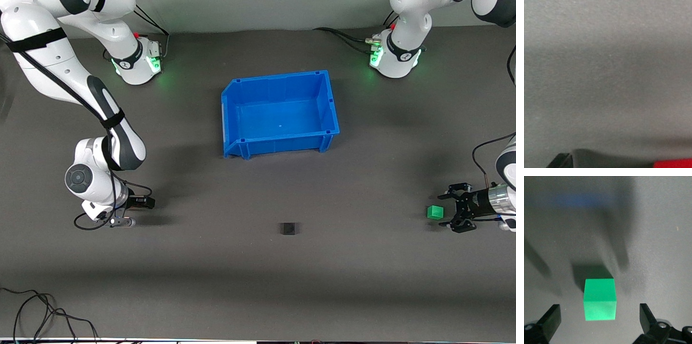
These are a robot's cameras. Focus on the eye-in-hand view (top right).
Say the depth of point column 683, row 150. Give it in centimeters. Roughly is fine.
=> 15 cm
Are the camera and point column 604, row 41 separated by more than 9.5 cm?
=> yes
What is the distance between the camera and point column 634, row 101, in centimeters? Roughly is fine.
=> 15 cm
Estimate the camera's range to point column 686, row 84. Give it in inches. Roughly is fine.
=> 5 in
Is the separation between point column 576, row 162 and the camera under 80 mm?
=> no
